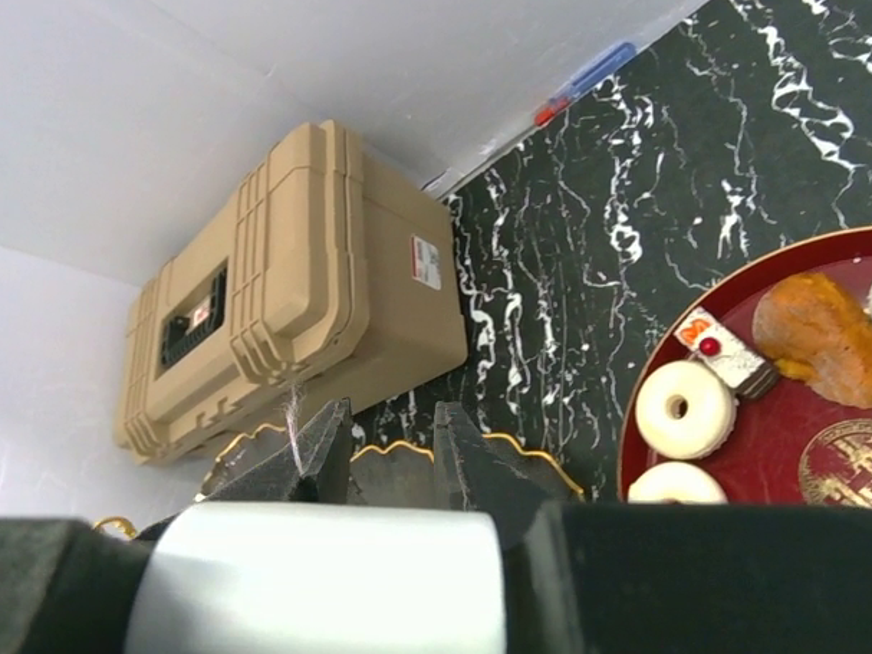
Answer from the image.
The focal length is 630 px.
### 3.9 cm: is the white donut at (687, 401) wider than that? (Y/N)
Y

